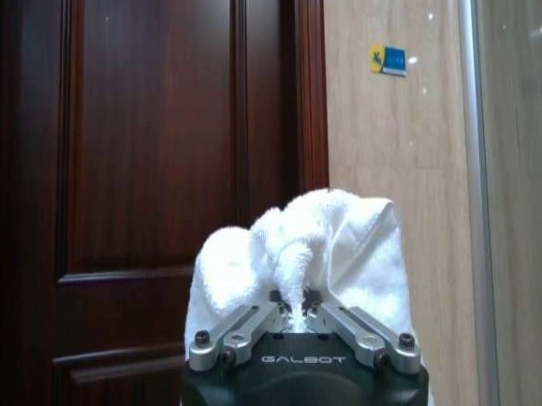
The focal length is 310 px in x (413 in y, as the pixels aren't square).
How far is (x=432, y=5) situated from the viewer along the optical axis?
92.4cm

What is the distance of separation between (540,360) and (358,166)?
0.610 meters

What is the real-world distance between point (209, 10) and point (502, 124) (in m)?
0.869

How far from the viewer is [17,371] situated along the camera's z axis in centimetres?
66.1

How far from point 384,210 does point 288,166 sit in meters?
0.636

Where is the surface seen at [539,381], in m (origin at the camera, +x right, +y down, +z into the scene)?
(0.688, 0.343, 0.760)

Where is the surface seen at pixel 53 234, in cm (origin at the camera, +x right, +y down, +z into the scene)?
(-49.1, 5.3, 69.3)

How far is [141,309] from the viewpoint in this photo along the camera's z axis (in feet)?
2.418

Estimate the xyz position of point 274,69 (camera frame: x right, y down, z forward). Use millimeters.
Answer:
(11, -283, 852)

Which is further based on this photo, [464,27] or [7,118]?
[464,27]

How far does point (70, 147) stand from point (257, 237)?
0.698 metres

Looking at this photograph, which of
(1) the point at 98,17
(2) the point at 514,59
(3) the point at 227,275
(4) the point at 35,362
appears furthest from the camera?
(2) the point at 514,59

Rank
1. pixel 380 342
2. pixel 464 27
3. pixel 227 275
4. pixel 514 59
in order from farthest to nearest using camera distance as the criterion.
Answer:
pixel 464 27
pixel 514 59
pixel 227 275
pixel 380 342

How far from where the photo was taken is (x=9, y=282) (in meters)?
0.665

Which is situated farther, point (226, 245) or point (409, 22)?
point (409, 22)

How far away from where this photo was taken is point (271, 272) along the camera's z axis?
18.1 cm

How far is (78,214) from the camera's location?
27.93 inches

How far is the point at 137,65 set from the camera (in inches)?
29.93

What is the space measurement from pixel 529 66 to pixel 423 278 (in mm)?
542

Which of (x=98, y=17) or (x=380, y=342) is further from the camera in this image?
(x=98, y=17)

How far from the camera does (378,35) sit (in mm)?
862

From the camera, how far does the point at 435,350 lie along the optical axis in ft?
2.770

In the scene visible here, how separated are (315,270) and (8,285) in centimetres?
77.2
